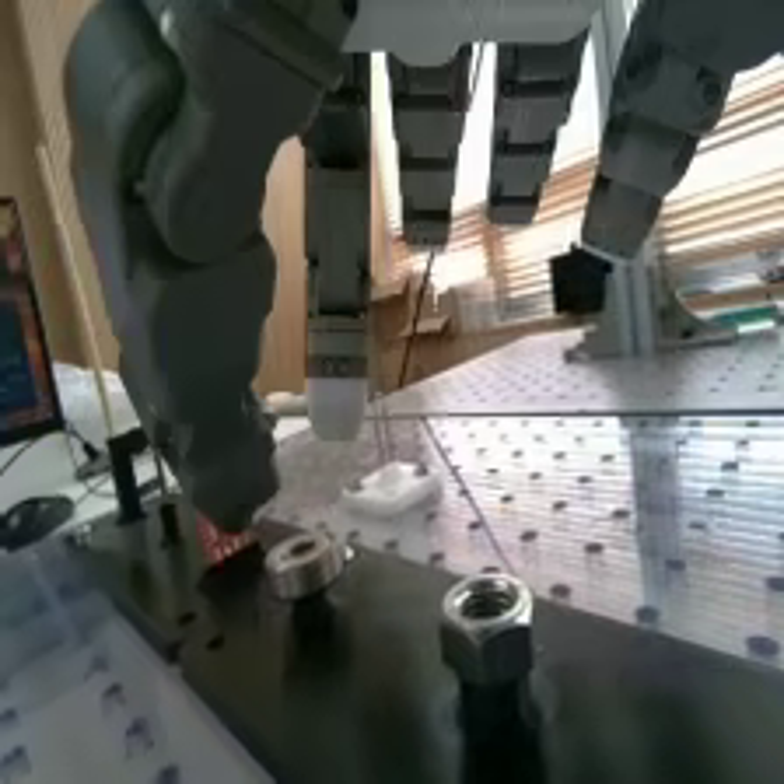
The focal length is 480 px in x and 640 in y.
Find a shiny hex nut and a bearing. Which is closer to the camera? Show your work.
Shiny hex nut: at (488, 624), depth: about 9.2 cm
Bearing: at (302, 565), depth: about 14.0 cm
Comparison: 9.2 < 14.0
Closer: shiny hex nut
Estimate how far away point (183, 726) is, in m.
0.13
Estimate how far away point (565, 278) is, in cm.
250.6
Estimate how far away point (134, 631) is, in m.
0.18
